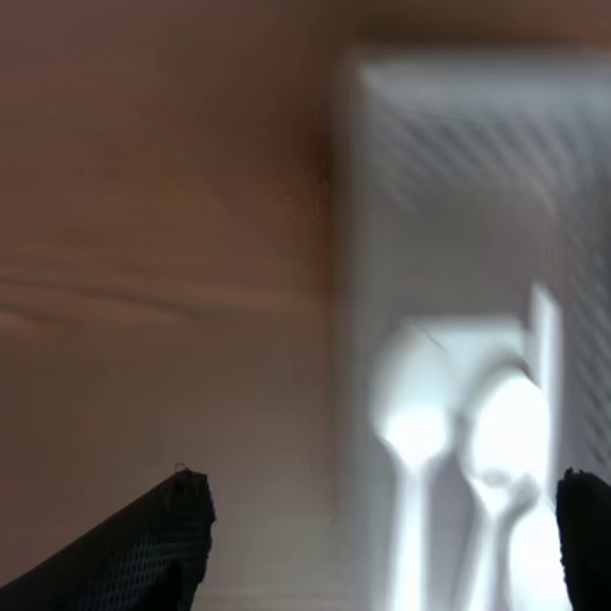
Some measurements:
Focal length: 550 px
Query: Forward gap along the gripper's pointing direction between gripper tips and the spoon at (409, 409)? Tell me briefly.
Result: Still 163 mm.
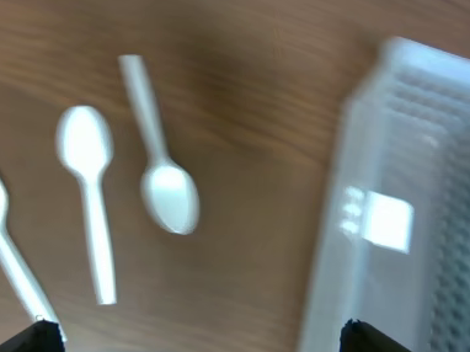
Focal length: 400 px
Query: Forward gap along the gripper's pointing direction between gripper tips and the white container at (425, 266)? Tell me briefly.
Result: Still 229 mm.
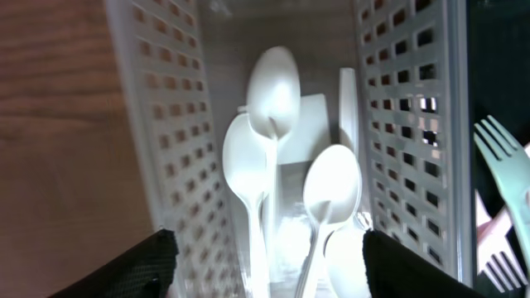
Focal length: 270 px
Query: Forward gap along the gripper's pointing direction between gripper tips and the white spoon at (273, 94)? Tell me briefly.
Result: Still 112 mm.
